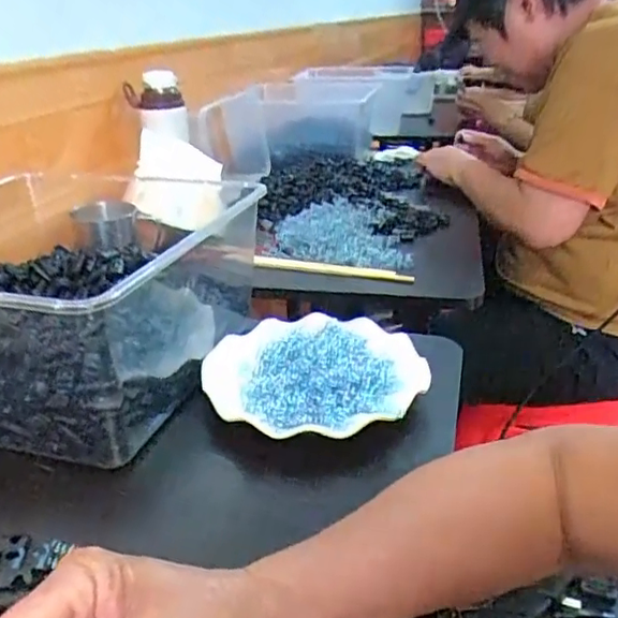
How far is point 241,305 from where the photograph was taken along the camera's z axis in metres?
0.720

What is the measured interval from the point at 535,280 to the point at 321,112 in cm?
55.6

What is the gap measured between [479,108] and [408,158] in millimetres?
615

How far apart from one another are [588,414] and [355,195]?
1.688ft

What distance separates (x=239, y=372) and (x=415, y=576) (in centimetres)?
27.8

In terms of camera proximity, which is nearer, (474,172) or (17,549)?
(17,549)

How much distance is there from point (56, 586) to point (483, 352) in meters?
0.824

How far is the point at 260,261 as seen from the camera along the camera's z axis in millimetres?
814

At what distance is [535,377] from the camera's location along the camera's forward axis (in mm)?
987

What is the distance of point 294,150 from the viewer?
131.8 cm

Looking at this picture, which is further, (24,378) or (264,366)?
(264,366)

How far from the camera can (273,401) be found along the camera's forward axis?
0.483 m

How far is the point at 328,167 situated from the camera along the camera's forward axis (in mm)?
1128

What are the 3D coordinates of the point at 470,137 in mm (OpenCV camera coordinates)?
(310, -328, 1215)

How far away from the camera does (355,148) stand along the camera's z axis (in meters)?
1.362

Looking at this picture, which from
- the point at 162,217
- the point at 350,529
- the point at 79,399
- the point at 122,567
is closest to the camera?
the point at 122,567

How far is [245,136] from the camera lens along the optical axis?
4.021 feet

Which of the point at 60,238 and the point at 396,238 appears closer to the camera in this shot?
the point at 60,238

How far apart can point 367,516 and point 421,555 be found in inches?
1.28

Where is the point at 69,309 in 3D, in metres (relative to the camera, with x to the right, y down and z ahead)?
(-0.144, 0.000, 0.381)

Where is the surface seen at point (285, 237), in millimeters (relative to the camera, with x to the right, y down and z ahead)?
(-32, -99, 876)

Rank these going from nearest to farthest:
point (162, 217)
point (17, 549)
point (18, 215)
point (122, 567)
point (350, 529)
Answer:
point (122, 567)
point (350, 529)
point (17, 549)
point (18, 215)
point (162, 217)

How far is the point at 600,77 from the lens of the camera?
3.060 ft
